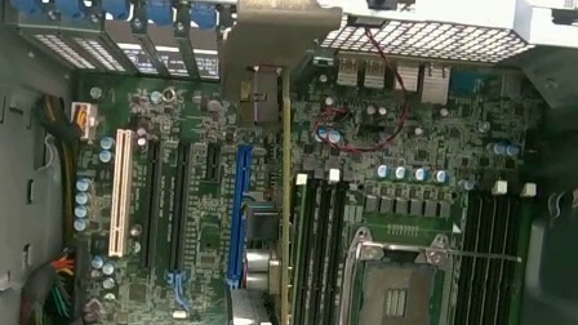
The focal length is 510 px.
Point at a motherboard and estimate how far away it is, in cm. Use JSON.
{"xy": [409, 231], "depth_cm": 35.7}
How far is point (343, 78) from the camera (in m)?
0.335
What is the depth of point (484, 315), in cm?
35.7
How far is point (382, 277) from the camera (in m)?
0.357
